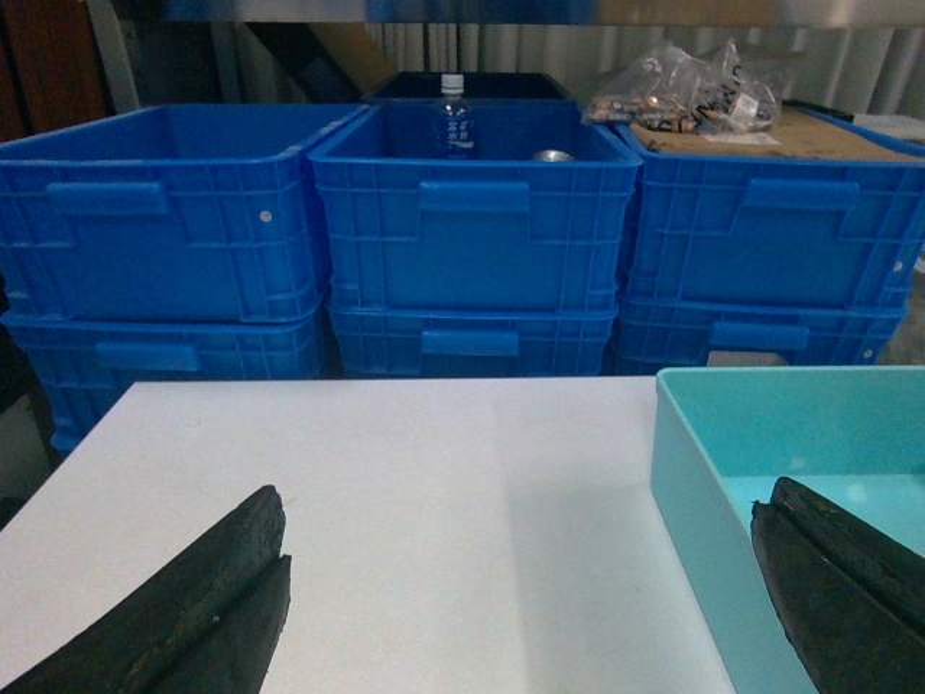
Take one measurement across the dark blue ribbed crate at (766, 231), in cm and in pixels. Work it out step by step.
Actual span ≈ 15.5 cm
Endpoints: (760, 304), (773, 160)
Apparent span = √((773 − 760)² + (304 − 160)²) = 145 px
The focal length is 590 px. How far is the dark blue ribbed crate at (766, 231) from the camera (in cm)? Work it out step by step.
Depth = focal length × actual span / apparent span = 590 × 15.5 / 145 = 63.1 cm
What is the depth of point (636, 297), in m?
0.65
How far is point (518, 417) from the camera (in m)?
0.55
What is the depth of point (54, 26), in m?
0.79
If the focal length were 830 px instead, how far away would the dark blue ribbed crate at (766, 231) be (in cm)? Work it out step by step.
Depth = focal length × actual span / apparent span = 830 × 15.5 / 145 = 88.7 cm
